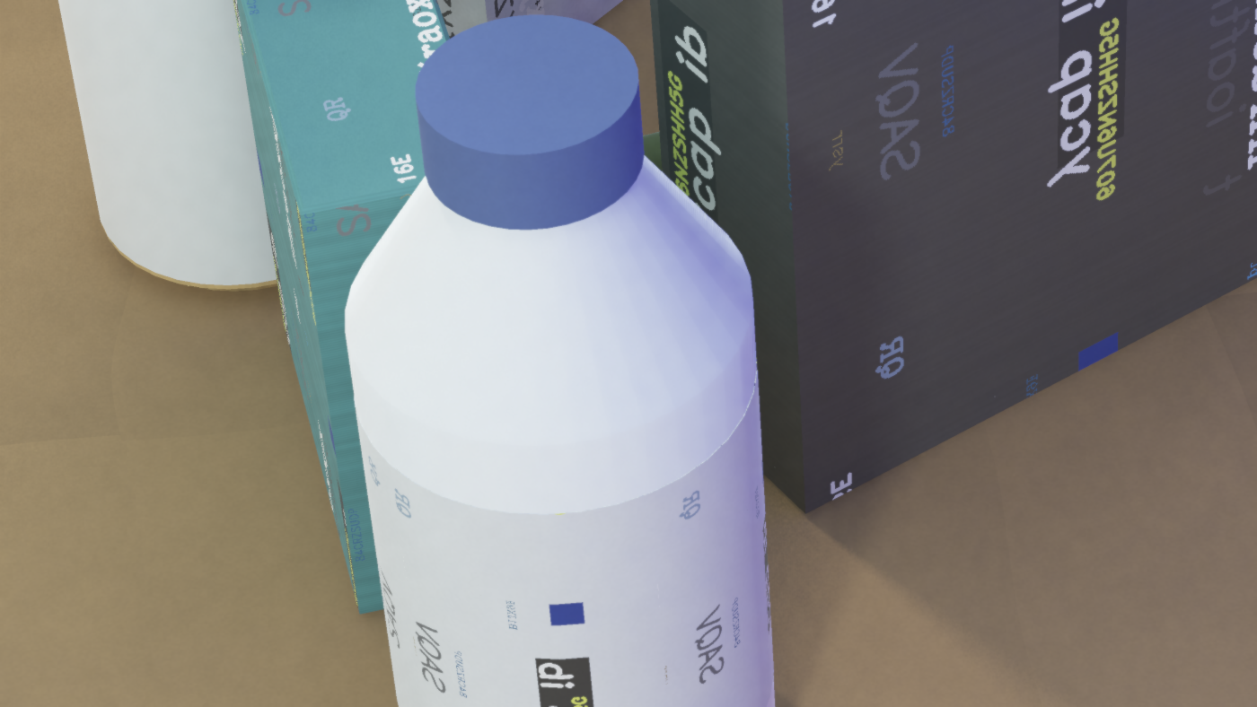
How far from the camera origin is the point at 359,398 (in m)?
0.583

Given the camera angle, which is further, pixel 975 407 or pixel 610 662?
pixel 975 407

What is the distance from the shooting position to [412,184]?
614mm

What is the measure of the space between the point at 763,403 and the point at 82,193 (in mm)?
148

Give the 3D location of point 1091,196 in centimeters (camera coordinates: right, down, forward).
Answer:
(7.5, -2.5, 67.5)

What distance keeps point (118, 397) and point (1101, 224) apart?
169 millimetres

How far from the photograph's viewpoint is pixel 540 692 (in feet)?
1.957

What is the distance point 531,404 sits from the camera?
1.845 ft

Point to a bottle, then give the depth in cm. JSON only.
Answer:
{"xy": [559, 399], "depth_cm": 56.2}

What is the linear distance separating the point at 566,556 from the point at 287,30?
4.36 inches

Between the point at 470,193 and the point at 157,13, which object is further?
the point at 157,13

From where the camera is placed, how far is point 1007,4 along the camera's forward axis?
25.09 inches

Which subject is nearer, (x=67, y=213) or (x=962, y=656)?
(x=962, y=656)

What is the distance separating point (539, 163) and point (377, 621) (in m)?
0.140

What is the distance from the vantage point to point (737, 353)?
0.575 m

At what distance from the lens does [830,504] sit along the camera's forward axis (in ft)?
2.233

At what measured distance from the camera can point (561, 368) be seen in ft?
1.842

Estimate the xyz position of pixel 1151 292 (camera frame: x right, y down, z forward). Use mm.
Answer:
(88, -10, 699)
